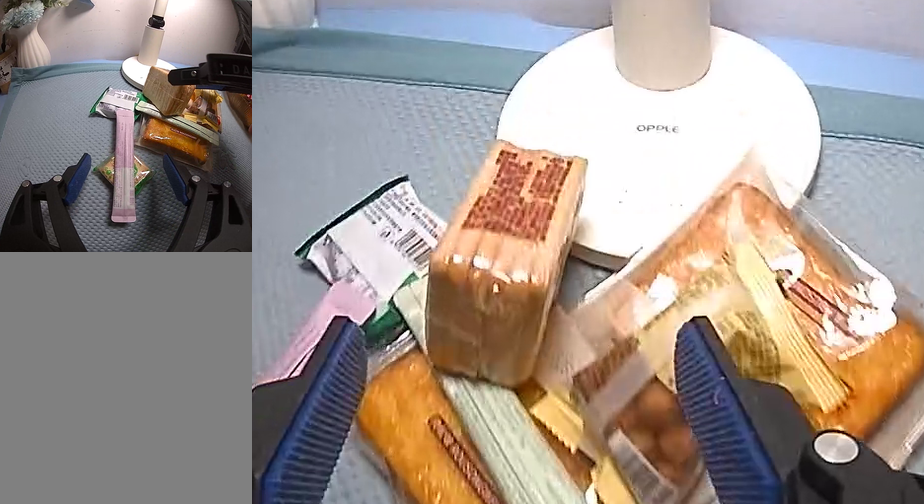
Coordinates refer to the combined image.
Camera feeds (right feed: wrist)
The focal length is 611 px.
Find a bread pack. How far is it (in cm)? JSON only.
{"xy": [501, 279], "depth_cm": 17.0}
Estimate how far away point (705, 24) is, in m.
0.276
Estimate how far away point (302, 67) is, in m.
0.384
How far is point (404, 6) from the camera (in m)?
0.430
